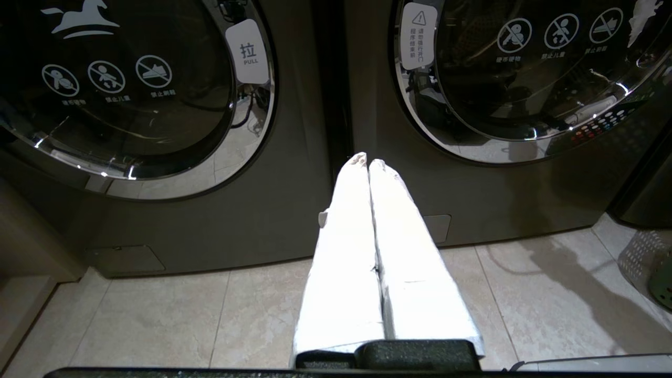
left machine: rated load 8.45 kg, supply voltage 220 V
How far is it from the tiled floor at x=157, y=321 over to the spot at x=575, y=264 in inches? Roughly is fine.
42 inches.
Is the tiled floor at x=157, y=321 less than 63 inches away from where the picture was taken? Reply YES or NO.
YES.
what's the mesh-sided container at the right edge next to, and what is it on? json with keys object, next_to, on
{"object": "mesh-sided container", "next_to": "right front-loading machine", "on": "floor"}
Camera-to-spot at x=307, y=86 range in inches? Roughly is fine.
24 inches.
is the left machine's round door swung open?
No, it's closed.
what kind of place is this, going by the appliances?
It looks like a laundry area with two dark front-loading machines side by side.
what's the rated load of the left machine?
8.45 kg
